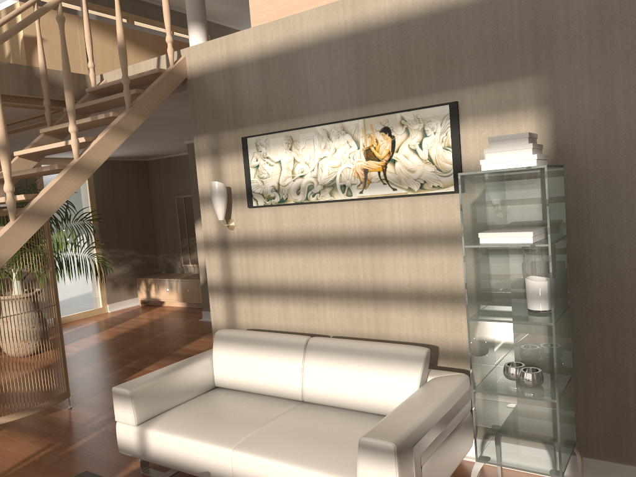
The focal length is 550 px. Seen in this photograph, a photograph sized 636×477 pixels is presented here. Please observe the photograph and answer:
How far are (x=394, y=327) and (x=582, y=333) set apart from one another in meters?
1.04

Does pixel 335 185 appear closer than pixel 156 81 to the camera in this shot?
Yes

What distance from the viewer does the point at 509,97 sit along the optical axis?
9.22 feet

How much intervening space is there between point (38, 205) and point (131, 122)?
2.83 ft

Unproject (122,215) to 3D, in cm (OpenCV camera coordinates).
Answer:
(-316, -38, 888)

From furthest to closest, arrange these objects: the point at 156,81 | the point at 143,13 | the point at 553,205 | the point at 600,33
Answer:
the point at 143,13
the point at 156,81
the point at 600,33
the point at 553,205

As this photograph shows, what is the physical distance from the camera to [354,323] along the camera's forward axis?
348cm

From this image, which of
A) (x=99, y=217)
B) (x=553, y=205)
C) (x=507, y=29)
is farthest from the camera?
(x=99, y=217)

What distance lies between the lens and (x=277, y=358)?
3240 mm

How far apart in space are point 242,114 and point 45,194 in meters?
1.37

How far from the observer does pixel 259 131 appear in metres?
3.73

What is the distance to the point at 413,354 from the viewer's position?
9.17 feet

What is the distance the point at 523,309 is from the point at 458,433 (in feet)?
2.33

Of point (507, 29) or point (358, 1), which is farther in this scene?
point (358, 1)

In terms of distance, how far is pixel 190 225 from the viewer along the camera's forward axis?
8.91m

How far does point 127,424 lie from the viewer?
10.1 ft

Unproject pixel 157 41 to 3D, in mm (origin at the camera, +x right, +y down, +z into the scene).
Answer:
(-1882, -2304, 6456)

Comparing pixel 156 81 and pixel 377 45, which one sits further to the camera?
pixel 156 81

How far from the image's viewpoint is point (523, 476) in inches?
114

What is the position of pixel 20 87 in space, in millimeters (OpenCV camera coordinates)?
(-2210, -1122, 4088)

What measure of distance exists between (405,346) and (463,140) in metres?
1.15

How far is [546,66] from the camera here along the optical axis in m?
2.70

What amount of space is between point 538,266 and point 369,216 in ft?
3.90
